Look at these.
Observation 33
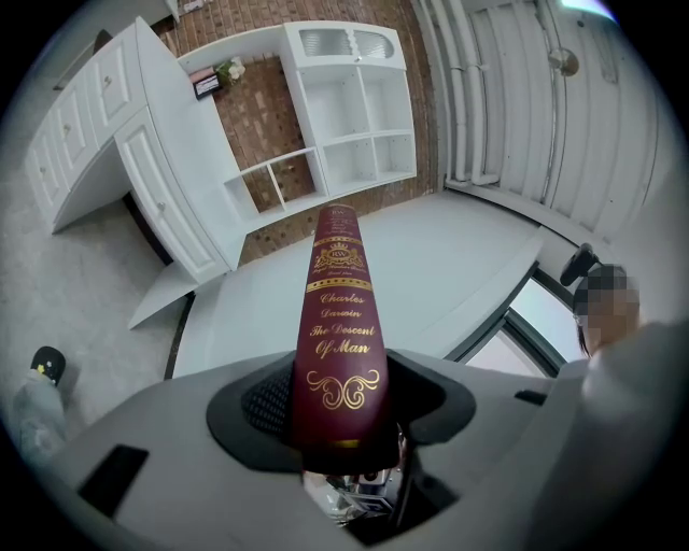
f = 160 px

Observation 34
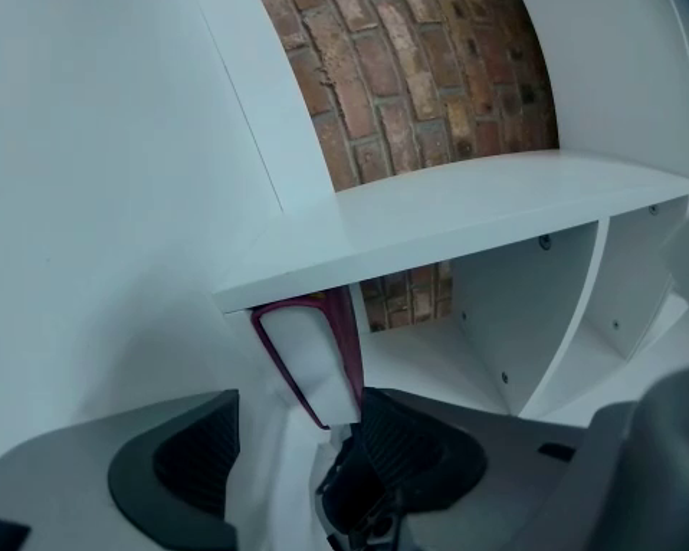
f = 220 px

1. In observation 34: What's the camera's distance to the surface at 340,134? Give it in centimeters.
30.3
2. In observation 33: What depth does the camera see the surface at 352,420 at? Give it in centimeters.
6.3
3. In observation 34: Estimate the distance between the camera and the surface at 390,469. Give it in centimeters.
6.6
